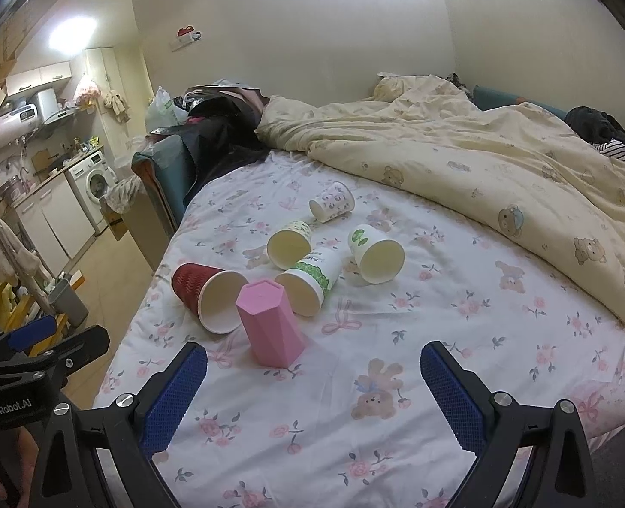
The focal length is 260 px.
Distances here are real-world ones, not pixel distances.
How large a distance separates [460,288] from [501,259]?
0.102 metres

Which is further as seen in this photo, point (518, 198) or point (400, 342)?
point (518, 198)

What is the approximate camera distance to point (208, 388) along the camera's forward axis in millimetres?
266

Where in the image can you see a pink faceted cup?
[270,326]

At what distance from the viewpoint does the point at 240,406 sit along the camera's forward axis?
24.8 cm

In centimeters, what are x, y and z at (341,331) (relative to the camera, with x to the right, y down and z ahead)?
(3.7, 9.6, 32.0)

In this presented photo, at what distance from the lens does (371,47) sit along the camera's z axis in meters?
1.272

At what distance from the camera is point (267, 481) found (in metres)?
0.171

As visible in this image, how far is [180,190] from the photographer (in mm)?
648

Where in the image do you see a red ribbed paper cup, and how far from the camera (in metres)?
[206,292], 0.302 metres

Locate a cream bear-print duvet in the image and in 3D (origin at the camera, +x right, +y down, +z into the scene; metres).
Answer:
[474,156], at (0.390, -0.242, 0.521)

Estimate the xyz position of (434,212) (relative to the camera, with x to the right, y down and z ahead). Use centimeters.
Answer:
(23.8, -8.3, 47.5)

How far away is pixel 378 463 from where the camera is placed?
0.176m

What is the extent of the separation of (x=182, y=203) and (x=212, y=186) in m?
0.110

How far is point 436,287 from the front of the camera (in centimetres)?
34.6

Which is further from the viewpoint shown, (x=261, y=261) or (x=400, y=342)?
(x=261, y=261)

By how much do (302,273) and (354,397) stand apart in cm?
15.8

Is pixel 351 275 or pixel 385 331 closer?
pixel 385 331

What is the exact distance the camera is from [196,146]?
705mm

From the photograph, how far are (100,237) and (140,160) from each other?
223.0cm
